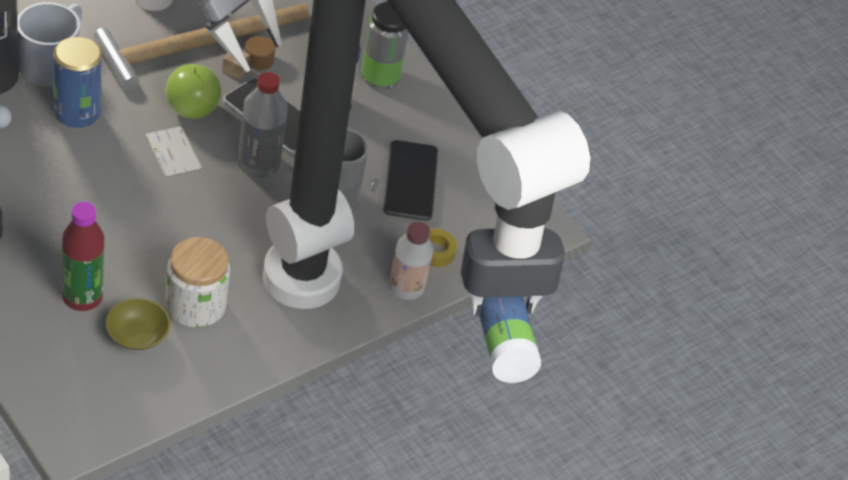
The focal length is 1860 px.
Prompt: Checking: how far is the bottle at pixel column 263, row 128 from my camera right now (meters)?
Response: Approx. 2.56 metres.

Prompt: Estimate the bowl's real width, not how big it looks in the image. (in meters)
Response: Approx. 0.08 metres.

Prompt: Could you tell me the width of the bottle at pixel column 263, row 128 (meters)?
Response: Approx. 0.06 metres.

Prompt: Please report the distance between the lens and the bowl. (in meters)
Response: Approx. 2.43 metres.

